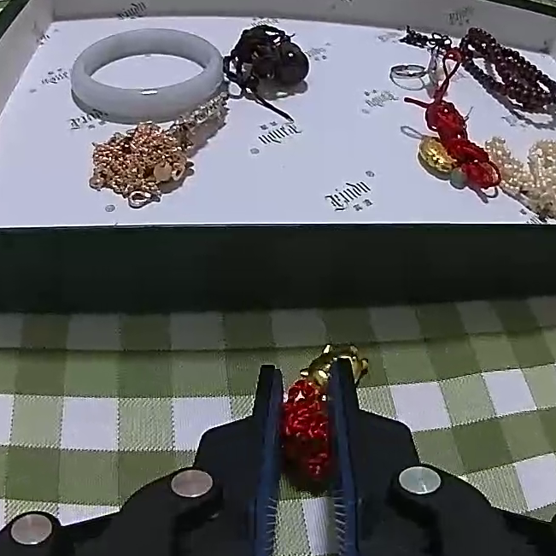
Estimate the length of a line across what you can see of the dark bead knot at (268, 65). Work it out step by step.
Physical size ≈ 3.3 cm
Opposite edges: (236, 45), (299, 84)
Size in the image = √((299 − 236)² + (84 − 45)²) = 74 px
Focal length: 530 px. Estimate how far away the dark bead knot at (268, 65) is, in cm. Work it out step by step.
Depth = focal length × physical size ÷ size in the image = 530 × 3.3 ÷ 74 = 23.6 cm
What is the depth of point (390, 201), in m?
0.187
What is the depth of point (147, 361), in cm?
13.2
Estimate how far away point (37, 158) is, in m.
0.175
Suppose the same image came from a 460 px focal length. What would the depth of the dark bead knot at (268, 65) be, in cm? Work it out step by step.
Depth = focal length × physical size ÷ size in the image = 460 × 3.3 ÷ 74 = 20.5 cm
